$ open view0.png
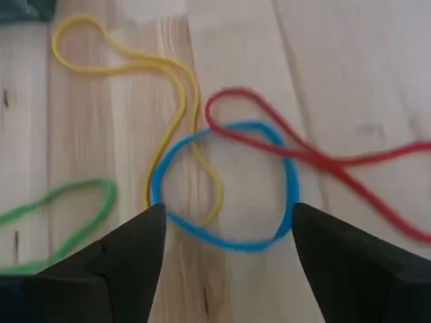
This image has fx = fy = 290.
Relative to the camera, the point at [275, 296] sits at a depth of 4.5 inches.
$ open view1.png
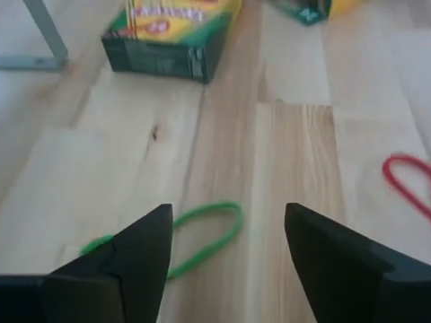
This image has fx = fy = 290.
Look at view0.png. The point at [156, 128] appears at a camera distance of 5.4 inches.
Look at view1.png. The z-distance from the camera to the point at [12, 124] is 7.2 inches.
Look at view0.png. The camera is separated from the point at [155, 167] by 5.2 inches.
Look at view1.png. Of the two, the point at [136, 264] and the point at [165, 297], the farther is the point at [165, 297].
